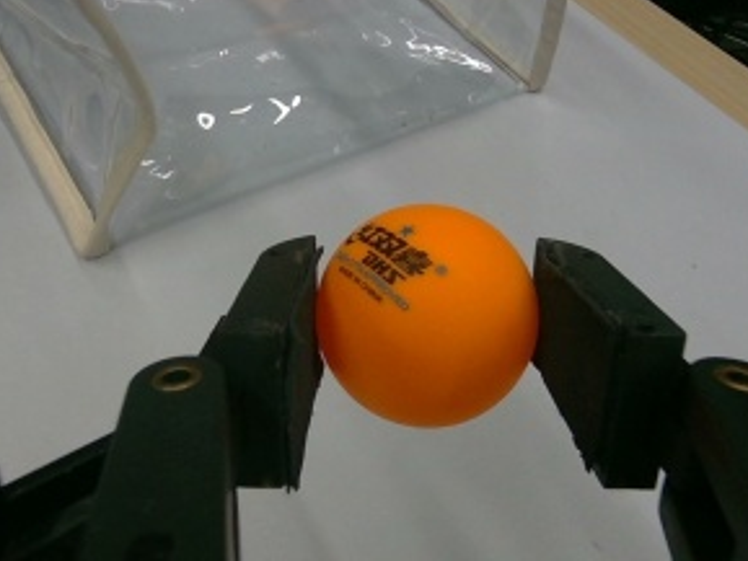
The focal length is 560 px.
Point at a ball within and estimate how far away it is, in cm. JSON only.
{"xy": [428, 296], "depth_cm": 7.1}
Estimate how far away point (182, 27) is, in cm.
31.2
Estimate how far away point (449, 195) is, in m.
0.260
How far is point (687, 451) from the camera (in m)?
0.066
